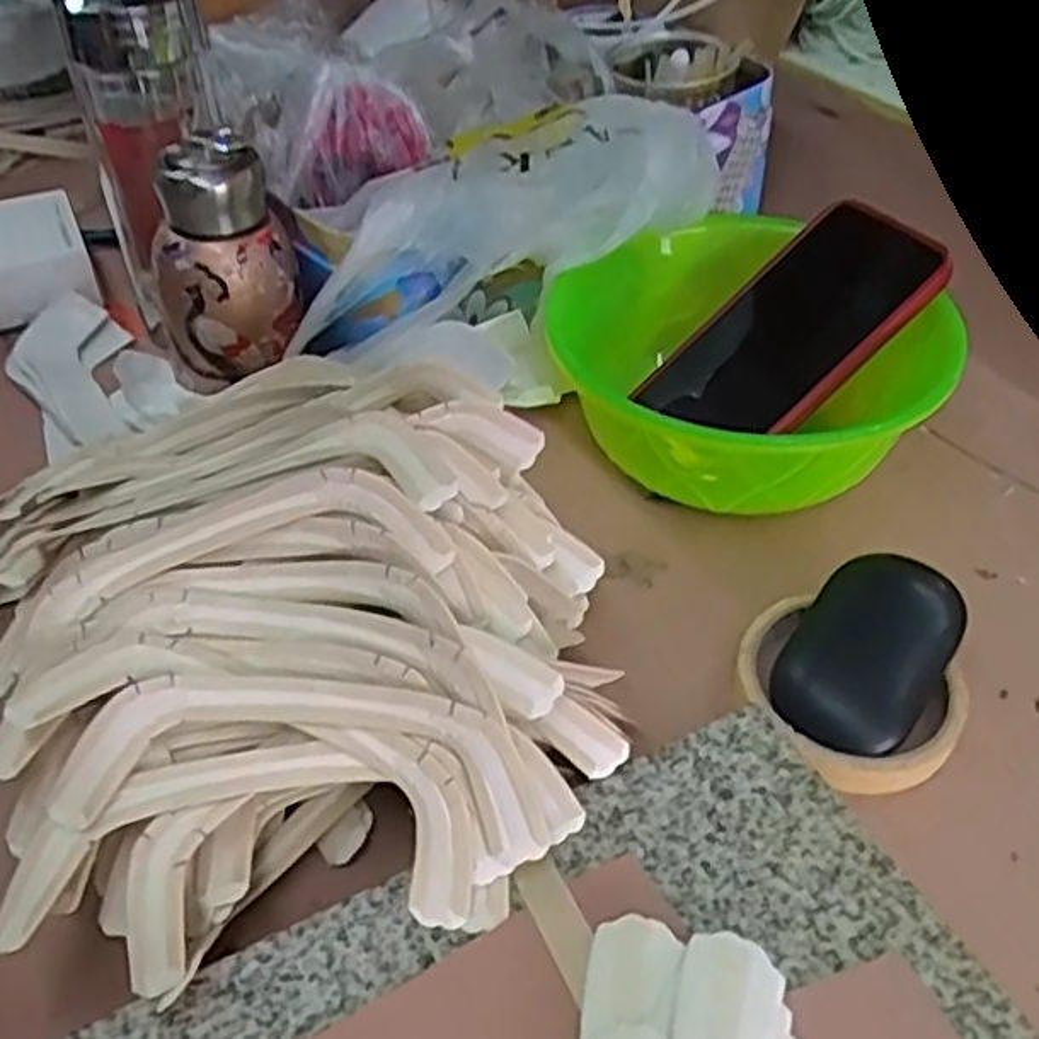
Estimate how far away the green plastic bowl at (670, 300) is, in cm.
48.8
